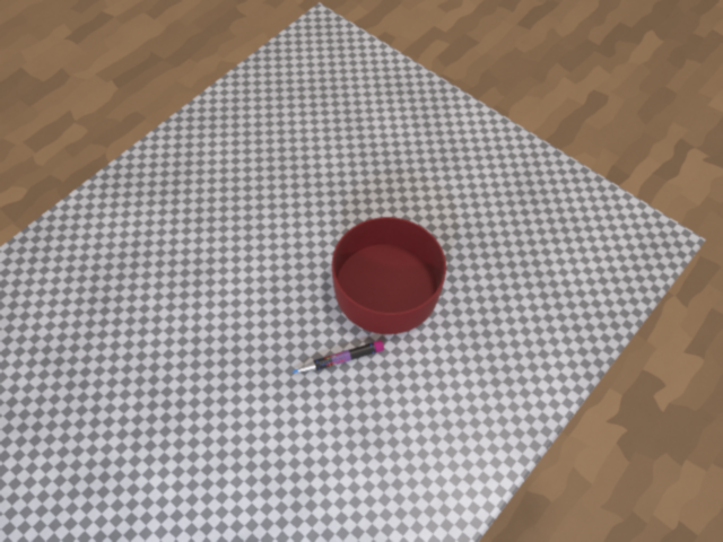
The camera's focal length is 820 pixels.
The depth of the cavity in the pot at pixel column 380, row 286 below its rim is 1.7 inches.
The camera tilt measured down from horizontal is 59 degrees.
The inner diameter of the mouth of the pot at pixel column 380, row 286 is 4.1 inches.
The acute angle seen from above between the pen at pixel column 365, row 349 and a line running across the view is 19 degrees.
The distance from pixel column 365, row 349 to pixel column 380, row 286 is 3.0 inches.
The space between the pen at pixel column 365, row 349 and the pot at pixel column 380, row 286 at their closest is 0.4 inches.
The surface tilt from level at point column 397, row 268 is 0 degrees.
